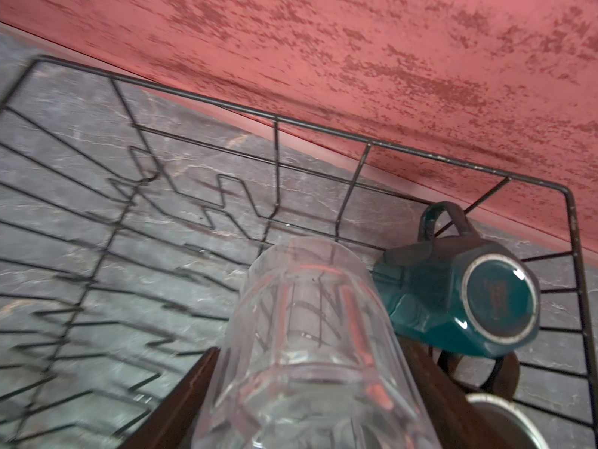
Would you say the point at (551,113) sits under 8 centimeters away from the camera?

no

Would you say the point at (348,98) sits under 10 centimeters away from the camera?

no

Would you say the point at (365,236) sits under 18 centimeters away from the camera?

no

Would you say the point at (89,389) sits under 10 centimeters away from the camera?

no

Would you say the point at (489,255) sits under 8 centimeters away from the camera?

no

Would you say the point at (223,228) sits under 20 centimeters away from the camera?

no

